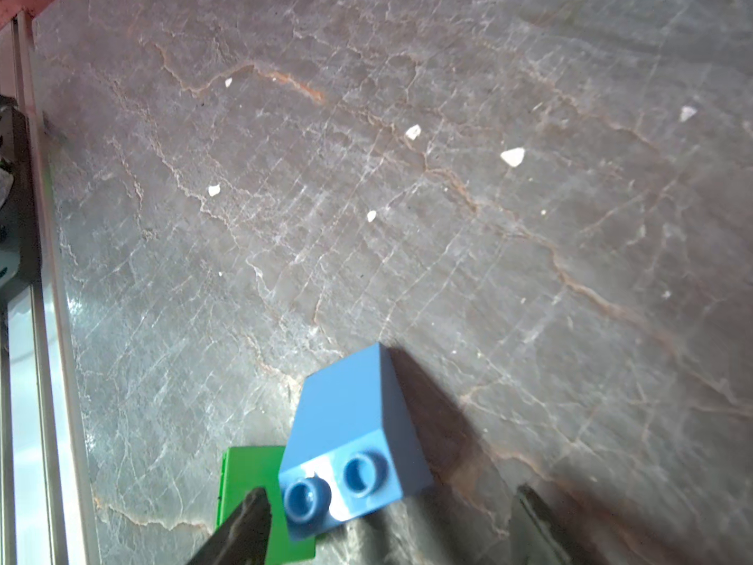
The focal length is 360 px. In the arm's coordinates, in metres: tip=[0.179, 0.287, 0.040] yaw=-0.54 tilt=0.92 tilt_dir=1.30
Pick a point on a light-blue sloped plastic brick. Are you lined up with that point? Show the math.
Light-blue sloped plastic brick: at (349, 418)
Spot straight below the gripper: (379, 511)
Error right in the picture ~ -0.008 m
Error up in the picture ~ 0.022 m
Picture right, in the arm's axes = (cos(yaw), sin(yaw)) = (cos(-0.54), sin(-0.54)) = (0.858, -0.514)
Picture up, in the arm's axes = (-sin(yaw), cos(yaw)) = (0.514, 0.858)
Move = error right * picture right + error up * picture up = -0.008 * (0.858, -0.514) + 0.022 * (0.514, 0.858) = (0.004, 0.023) m
Goal = tip + move = (0.179, 0.287) + (0.004, 0.023) = (0.183, 0.310) m
Distance to move = sqrt(0.004**2 + 0.023**2) = 0.023 m
Lined up (within 0.02 m)? 0.023 >= 0.02, so no
